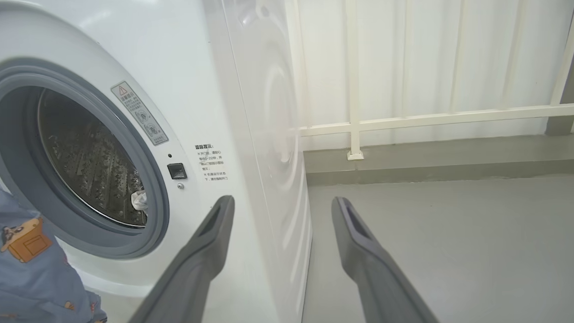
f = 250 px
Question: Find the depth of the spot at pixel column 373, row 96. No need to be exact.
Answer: Depth: 46 inches.

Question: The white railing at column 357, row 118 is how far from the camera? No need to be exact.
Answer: Close to 46 inches.

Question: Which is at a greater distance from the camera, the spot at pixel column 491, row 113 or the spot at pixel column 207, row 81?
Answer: The spot at pixel column 491, row 113 is further away.

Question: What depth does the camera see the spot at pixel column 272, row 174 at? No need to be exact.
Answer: Maybe 16 inches.

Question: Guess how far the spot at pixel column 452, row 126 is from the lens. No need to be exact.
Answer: 47 inches from the camera.

